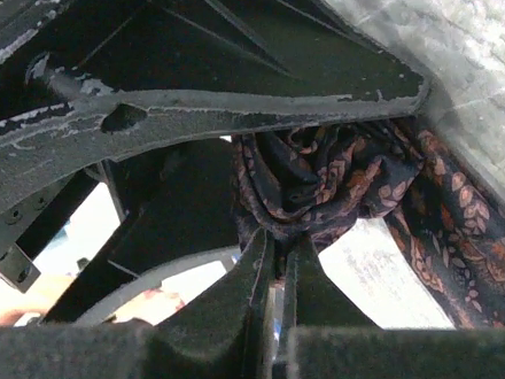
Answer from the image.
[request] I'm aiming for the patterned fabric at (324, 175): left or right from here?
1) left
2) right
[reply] 2
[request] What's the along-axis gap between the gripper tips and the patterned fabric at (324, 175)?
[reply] 0.009 metres
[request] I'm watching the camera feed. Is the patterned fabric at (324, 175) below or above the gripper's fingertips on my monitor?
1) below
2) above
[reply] 2
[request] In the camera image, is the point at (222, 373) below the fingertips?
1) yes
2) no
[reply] 1
